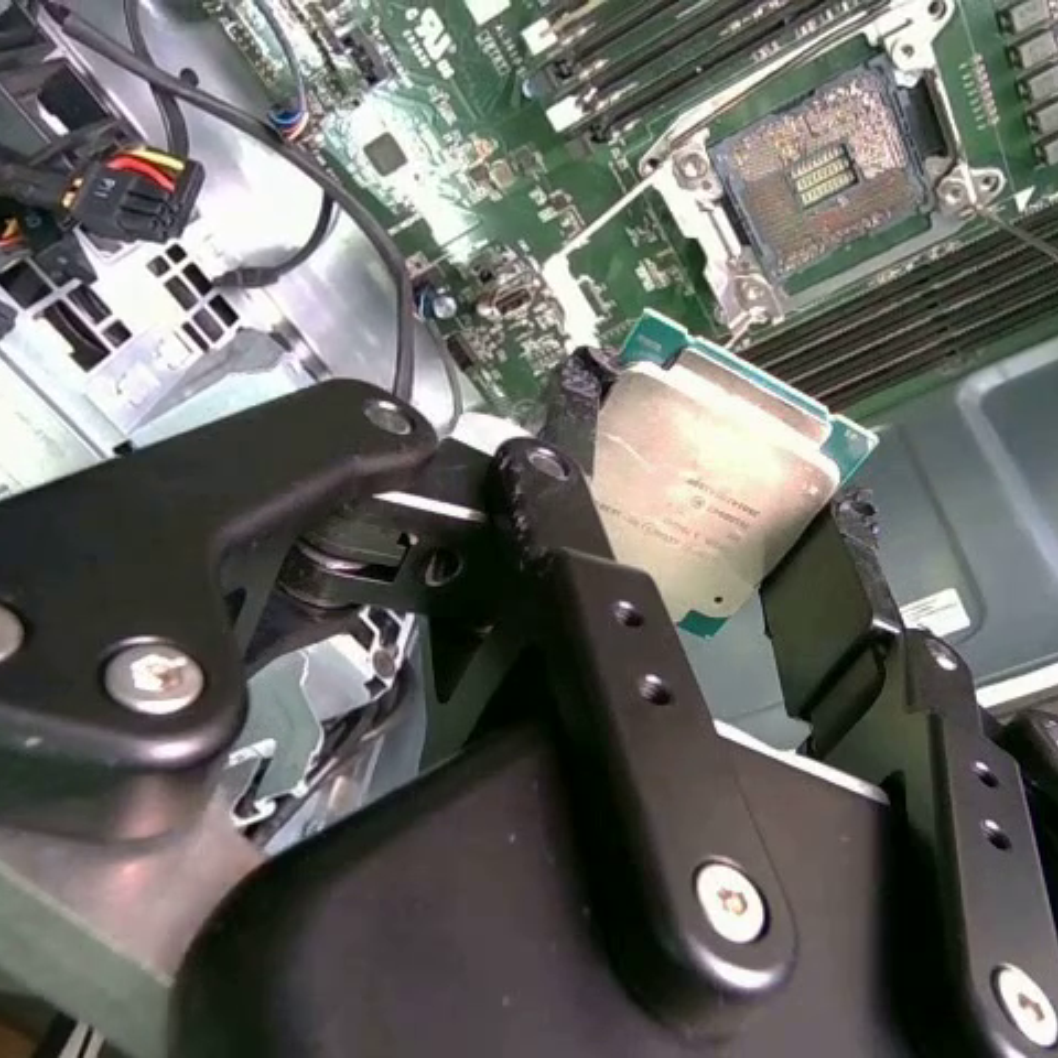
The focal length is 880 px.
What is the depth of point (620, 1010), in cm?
6.0
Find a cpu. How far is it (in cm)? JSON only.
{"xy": [710, 490], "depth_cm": 14.7}
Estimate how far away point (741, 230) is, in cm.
28.8
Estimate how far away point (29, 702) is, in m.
0.056
